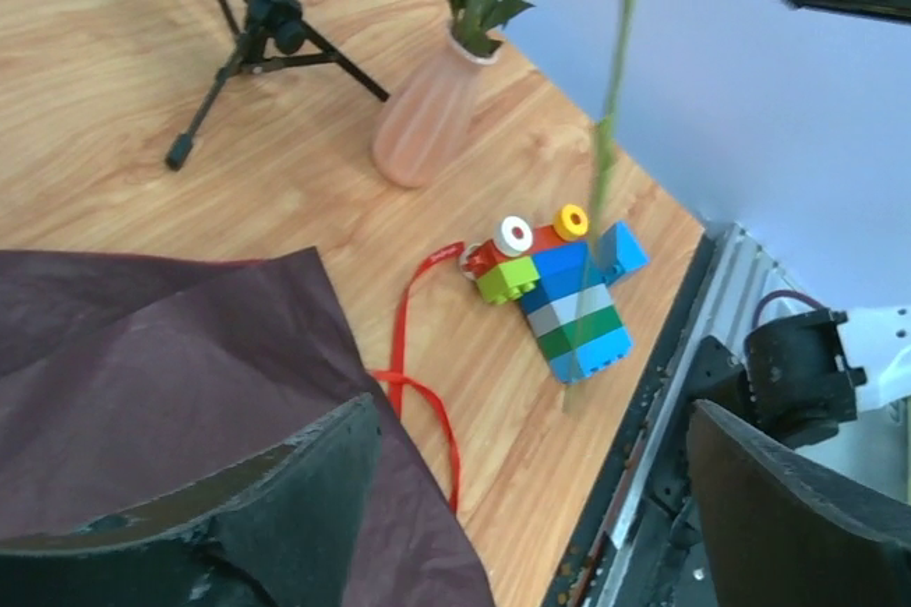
Q1. Let me know whether the vase near x=422, y=126 exceeds 43 millimetres in width. Answer yes or no.
A1. yes

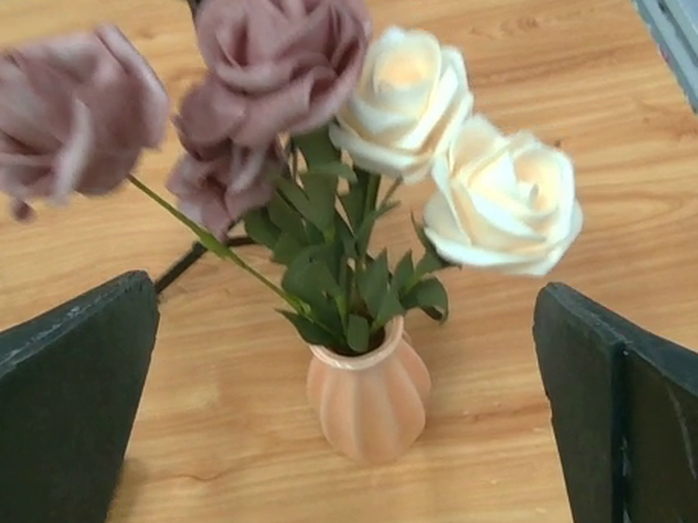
Q2. Let me know whether the cream rose near x=502, y=209 exceeds 30 millimetres in width. Answer yes or no.
A2. yes

